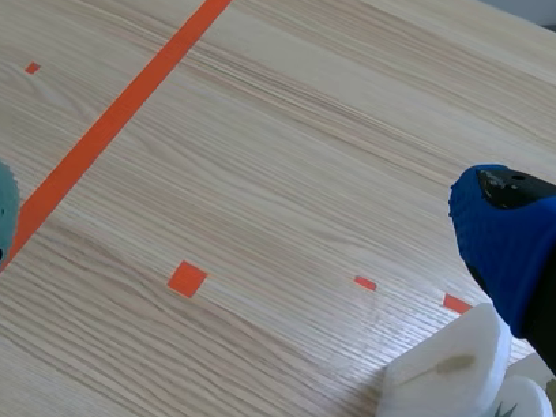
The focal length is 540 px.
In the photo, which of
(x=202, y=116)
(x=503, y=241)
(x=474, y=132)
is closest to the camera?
(x=503, y=241)

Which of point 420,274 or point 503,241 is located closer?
point 503,241

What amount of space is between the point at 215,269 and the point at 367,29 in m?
0.27

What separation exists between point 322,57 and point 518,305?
1.293ft

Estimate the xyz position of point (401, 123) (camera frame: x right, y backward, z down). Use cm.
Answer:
(10.2, -43.9, -7.1)

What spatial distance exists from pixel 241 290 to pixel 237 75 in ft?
0.60

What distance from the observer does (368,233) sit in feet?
1.28

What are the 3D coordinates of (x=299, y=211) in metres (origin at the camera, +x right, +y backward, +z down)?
(0.015, -0.391, 0.002)

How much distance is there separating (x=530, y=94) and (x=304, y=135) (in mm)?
219

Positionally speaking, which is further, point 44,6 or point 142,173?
point 44,6

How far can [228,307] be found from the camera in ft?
1.16

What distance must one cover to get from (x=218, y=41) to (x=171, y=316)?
240 mm

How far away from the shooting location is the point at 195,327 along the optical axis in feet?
1.13

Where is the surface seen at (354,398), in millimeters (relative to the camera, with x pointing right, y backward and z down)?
(47, -338, 117)

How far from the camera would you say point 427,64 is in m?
0.47

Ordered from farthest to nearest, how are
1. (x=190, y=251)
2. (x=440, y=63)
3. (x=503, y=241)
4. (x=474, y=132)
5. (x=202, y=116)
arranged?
(x=440, y=63), (x=474, y=132), (x=202, y=116), (x=190, y=251), (x=503, y=241)

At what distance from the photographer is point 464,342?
0.24 m

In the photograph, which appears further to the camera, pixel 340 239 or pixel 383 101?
pixel 383 101

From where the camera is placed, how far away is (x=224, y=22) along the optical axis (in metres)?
0.47

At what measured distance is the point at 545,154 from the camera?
44.3 centimetres

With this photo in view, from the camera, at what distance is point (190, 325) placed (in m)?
0.34

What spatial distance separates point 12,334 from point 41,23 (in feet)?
0.85

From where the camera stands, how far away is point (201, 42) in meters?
0.45
